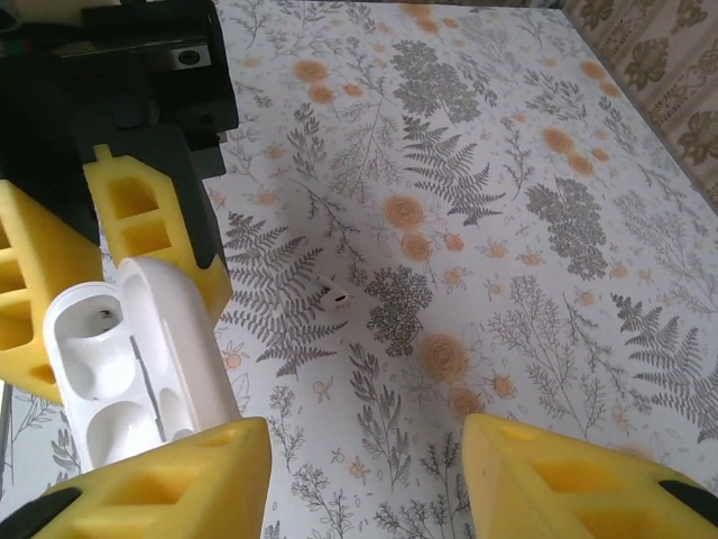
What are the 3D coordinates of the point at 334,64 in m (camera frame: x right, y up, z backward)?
(-0.033, 0.245, -0.522)

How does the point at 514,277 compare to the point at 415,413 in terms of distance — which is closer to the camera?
the point at 415,413

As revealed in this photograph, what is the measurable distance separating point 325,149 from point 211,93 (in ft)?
1.100

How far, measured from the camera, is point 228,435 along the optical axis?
8.2cm

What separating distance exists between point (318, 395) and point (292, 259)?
0.390 ft

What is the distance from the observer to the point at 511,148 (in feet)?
1.652

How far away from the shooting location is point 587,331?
0.397 metres

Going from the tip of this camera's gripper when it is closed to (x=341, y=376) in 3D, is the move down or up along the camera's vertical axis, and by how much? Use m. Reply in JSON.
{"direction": "down", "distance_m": 0.047}

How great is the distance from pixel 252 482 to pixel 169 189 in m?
0.075

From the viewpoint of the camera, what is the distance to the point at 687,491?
6.0cm

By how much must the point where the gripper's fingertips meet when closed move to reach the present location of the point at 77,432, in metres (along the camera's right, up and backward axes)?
(-0.068, -0.003, -0.009)

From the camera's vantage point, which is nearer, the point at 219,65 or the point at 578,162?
the point at 219,65

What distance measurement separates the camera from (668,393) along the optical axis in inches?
14.97

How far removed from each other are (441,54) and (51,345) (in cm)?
58.2

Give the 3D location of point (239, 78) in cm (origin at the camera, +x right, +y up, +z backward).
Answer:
(-13.6, 21.2, -48.3)

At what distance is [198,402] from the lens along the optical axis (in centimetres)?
9.3

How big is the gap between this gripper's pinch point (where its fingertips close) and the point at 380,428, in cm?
24.5

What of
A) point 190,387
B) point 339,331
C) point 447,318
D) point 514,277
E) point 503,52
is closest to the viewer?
point 190,387

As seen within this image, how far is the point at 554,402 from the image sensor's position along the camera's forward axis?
0.358 m

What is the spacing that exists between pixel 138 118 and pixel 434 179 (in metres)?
0.375

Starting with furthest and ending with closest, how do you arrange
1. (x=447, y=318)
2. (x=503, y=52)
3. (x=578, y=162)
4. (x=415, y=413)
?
(x=503, y=52) > (x=578, y=162) > (x=447, y=318) > (x=415, y=413)

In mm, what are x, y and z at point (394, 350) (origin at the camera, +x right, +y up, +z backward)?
(26, -66, -356)

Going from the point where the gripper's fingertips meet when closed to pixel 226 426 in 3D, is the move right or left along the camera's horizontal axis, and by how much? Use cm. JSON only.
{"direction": "left", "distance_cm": 2.8}

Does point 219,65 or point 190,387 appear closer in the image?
point 190,387

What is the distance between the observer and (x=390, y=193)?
437 mm

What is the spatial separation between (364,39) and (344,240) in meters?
0.312

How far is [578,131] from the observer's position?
21.32 inches
